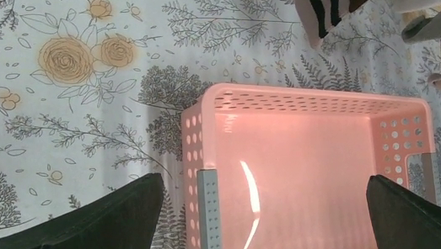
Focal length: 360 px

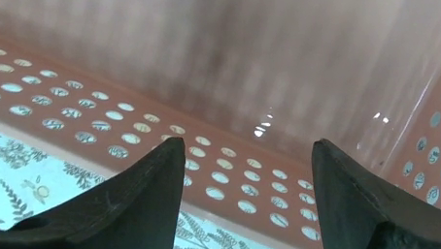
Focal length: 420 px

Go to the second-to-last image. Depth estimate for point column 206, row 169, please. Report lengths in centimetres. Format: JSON {"estimate_cm": 26.3}
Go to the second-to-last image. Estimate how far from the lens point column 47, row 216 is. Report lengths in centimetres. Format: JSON {"estimate_cm": 29.0}
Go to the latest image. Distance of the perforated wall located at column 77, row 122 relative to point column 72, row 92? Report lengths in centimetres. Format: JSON {"estimate_cm": 3.2}
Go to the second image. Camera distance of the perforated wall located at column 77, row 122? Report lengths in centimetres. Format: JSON {"estimate_cm": 19.1}
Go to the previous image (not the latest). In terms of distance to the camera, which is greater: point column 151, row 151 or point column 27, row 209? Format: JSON {"estimate": "point column 151, row 151"}
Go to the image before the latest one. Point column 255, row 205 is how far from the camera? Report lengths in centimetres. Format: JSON {"estimate_cm": 36.8}
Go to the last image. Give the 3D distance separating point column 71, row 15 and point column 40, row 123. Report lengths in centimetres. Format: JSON {"estimate_cm": 8.5}
